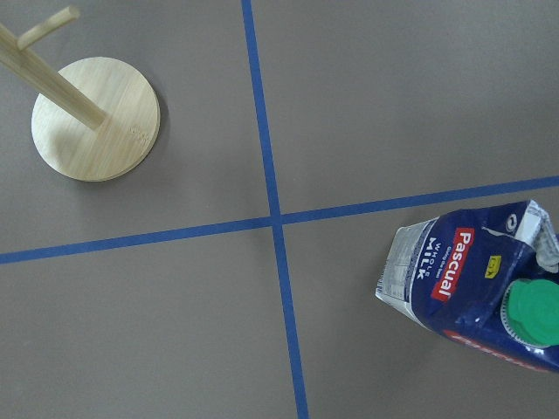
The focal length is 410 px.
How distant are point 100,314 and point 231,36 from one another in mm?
306

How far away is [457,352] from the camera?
0.374 metres

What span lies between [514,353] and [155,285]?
30.1 centimetres

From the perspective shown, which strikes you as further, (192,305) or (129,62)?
(129,62)

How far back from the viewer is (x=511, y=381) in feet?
1.211

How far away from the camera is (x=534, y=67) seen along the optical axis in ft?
1.335

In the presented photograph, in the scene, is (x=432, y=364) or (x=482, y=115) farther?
(x=482, y=115)

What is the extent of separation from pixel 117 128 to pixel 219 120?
10.0 centimetres

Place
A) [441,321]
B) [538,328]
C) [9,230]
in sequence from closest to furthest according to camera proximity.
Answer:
[538,328] < [441,321] < [9,230]

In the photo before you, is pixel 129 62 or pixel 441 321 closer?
pixel 441 321

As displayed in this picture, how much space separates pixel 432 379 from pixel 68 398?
1.104 ft

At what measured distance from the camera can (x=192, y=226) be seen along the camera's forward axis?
39.4 cm

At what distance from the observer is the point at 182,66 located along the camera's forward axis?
16.38 inches

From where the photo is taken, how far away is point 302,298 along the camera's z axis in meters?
0.383

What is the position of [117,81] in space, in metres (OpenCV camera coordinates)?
(-0.161, -0.130, 0.403)

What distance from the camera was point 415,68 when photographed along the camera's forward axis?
0.410m

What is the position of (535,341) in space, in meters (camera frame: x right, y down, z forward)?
(0.118, 0.060, 0.186)

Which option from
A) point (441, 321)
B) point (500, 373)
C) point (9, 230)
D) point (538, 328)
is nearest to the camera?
point (538, 328)

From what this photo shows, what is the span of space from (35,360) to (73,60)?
300mm

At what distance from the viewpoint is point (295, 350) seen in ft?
1.237

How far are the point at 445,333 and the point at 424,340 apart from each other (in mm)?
162

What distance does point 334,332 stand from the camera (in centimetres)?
37.8

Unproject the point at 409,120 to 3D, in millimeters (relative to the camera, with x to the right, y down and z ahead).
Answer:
(128, -91, 403)
